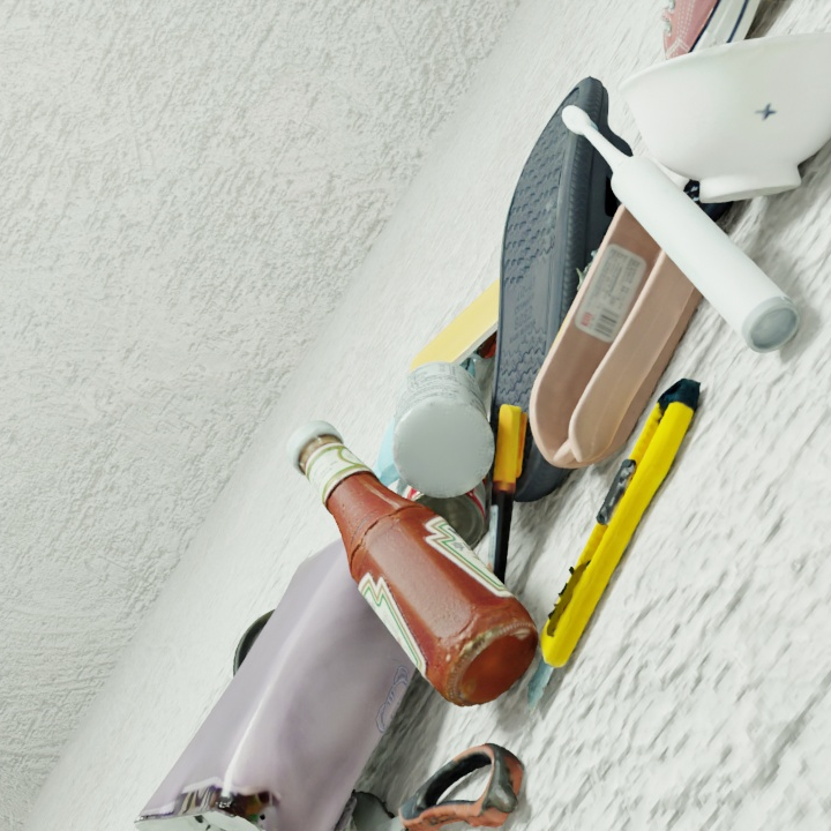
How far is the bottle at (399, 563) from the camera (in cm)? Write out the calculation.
Edges: (295, 441), (512, 686)
Physical size across the view ~ 17.7 cm
Size in the image = sqrt((512 - 295)**2 + (686 - 441)**2) = 327 px
Focal length ~ 1060 px
Distance = focal length * physical size / size in the image = 1060 * 17.7 / 327 = 57.4 cm
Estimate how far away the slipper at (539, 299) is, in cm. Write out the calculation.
Edges: (593, 77), (515, 501)
Physical size across the view ~ 26.9 cm
Size in the image = sqrt((593 - 515)**2 + (501 - 77)**2) = 431 px
Distance = focal length * physical size / size in the image = 1060 * 26.9 / 431 = 66.2 cm
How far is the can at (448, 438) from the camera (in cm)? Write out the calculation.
Edges: (441, 361), (441, 498)
Physical size across the view ~ 8.5 cm
Size in the image = 498 - 361 = 137 px
Distance = focal length * physical size / size in the image = 1060 * 8.5 / 137 = 65.8 cm
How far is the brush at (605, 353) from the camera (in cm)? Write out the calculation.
Edges: (659, 249), (551, 465)
Physical size across the view ~ 12.8 cm
Size in the image = sqrt((659 - 551)**2 + (465 - 249)**2) = 241 px
Distance = focal length * physical size / size in the image = 1060 * 12.8 / 241 = 56.3 cm
